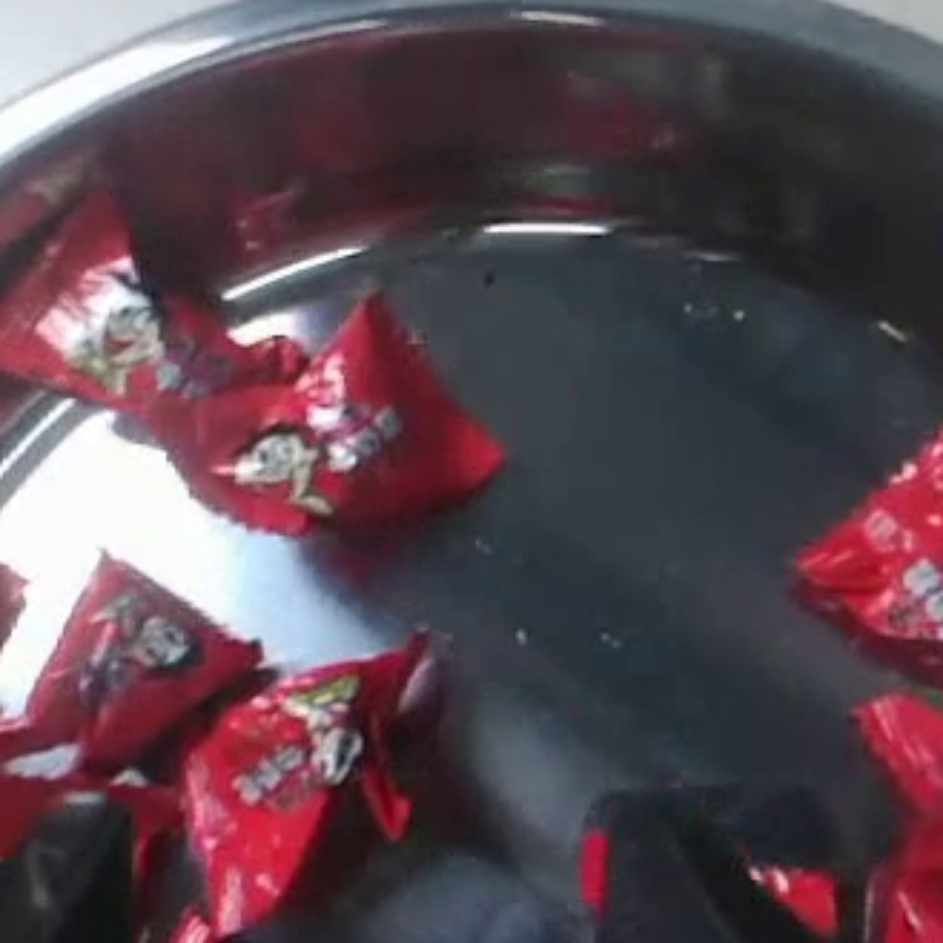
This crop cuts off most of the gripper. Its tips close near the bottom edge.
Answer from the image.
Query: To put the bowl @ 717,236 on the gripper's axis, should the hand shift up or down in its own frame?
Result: up
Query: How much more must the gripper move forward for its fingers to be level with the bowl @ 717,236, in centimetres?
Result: 9.6 cm
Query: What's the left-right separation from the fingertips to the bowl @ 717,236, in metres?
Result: 0.049 m right
